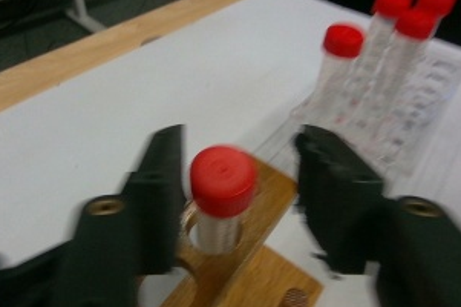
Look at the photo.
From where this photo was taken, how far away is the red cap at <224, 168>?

8.4 cm.

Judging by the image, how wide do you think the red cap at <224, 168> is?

1.6 cm.

